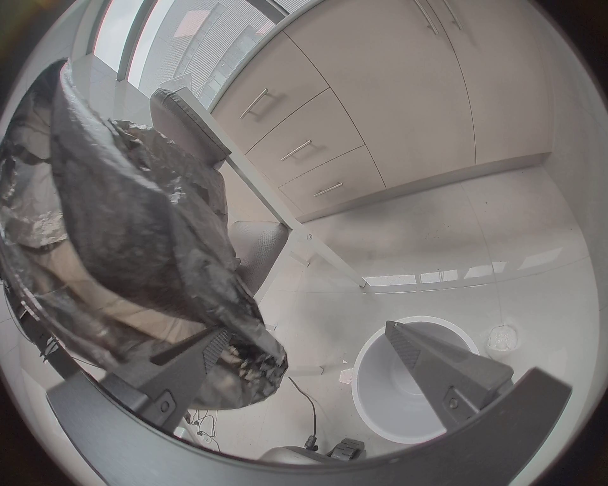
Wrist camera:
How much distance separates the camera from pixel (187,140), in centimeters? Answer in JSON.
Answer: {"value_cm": 20.9}
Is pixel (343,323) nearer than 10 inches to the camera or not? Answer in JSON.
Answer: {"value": false}
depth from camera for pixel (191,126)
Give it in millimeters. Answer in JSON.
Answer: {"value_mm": 187}
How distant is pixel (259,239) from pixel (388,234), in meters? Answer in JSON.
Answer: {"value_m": 0.542}
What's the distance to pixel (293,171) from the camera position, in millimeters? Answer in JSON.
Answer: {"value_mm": 679}
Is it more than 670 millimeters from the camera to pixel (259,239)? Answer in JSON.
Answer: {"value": false}
